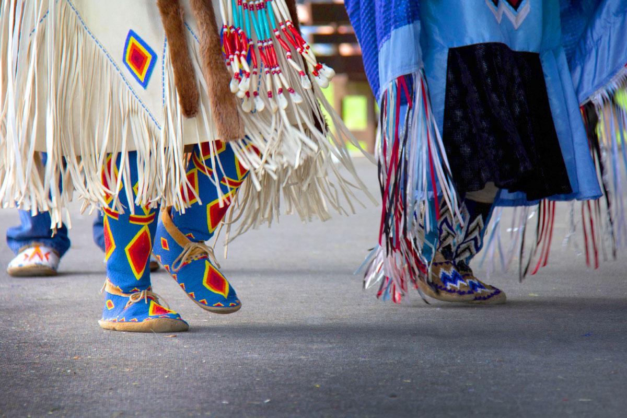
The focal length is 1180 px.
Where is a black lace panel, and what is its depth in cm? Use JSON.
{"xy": [500, 122], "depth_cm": 308.5}
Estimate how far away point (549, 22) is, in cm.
322.2
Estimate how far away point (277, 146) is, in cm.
294.9
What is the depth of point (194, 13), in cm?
293.4
